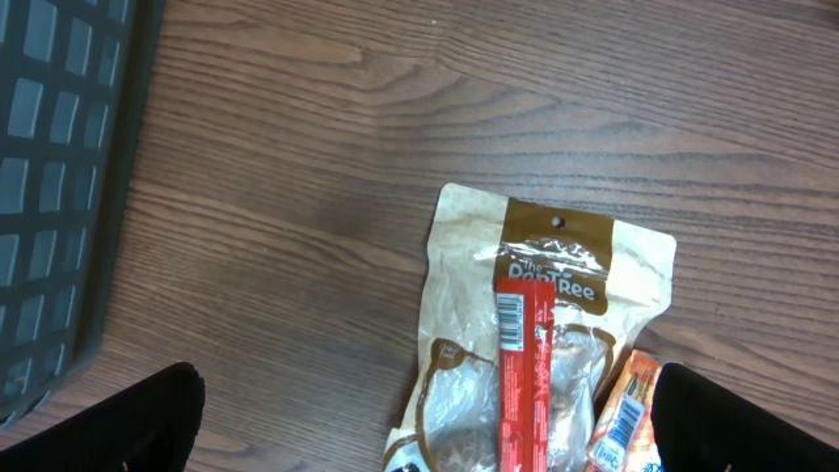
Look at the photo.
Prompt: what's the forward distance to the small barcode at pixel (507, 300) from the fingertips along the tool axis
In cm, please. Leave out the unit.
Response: 13.7

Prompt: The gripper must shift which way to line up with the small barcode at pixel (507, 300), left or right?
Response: right

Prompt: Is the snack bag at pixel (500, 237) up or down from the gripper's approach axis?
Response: down

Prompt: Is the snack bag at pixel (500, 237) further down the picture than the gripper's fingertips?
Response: no

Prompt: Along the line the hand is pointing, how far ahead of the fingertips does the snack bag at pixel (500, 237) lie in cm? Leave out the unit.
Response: 16.7

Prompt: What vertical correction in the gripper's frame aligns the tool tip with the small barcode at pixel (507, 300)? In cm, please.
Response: 7.1 down

